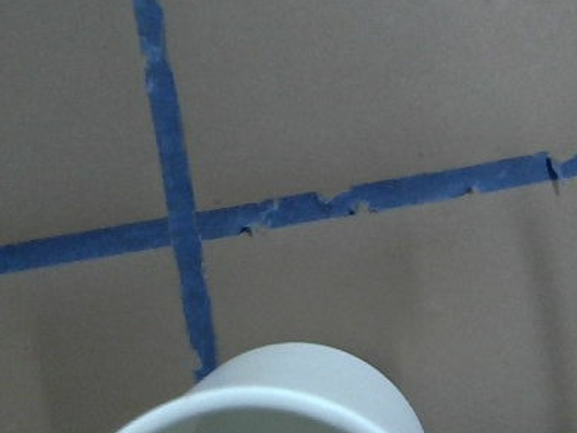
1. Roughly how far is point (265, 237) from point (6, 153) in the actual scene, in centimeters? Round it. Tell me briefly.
The straight-line distance between point (265, 237) and point (6, 153) is 9 centimeters.
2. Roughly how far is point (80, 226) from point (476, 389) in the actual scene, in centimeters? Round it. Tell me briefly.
The straight-line distance between point (80, 226) and point (476, 389) is 14 centimeters.
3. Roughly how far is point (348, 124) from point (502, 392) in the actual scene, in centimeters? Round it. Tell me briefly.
The straight-line distance between point (348, 124) and point (502, 392) is 10 centimeters.
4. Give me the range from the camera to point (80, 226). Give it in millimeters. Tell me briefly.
Point (80, 226) lies at roughly 230 millimeters from the camera.
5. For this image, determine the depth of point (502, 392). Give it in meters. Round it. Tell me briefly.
The range from the camera to point (502, 392) is 0.21 meters.
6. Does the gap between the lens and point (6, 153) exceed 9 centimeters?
yes
